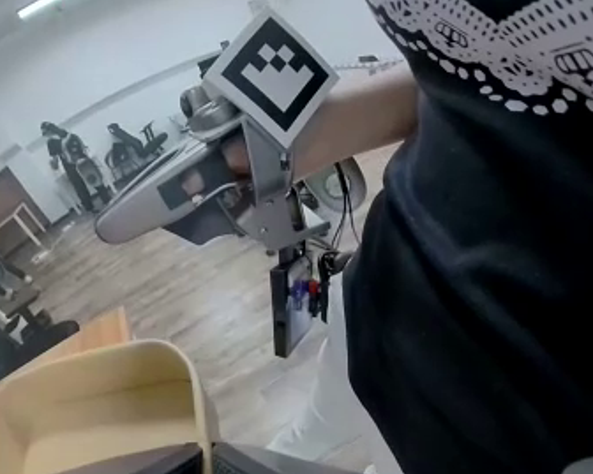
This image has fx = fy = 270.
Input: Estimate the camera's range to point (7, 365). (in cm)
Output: 70.6 centimeters.
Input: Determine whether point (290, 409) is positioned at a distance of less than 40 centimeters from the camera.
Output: Nope.
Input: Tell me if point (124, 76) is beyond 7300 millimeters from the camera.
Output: Nope.
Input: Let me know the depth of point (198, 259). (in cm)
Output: 187.1 centimeters.
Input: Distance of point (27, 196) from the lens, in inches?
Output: 120.5 inches.
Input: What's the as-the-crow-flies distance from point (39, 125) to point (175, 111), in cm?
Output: 225.7 centimeters.
